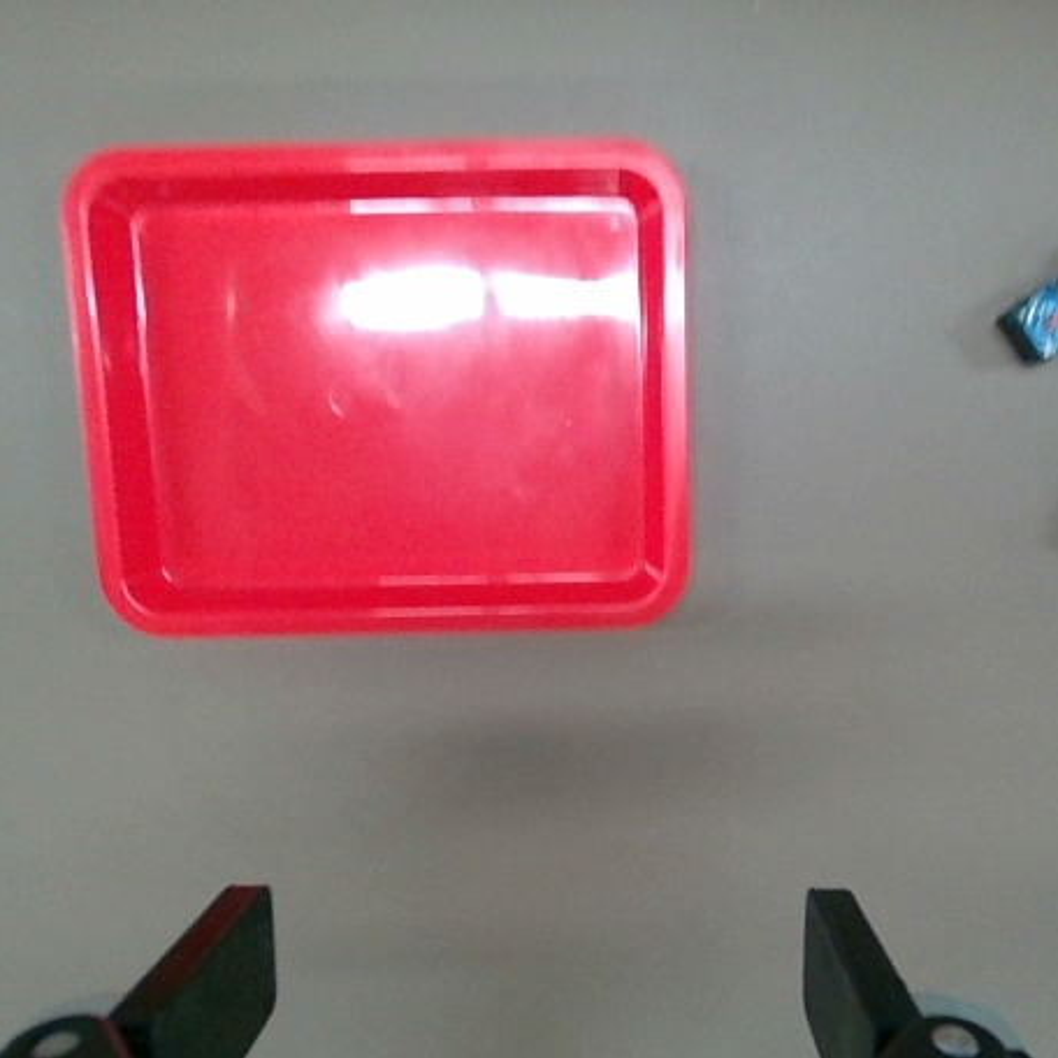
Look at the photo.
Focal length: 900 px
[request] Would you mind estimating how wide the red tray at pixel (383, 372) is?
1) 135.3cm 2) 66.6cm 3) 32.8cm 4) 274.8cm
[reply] 3)
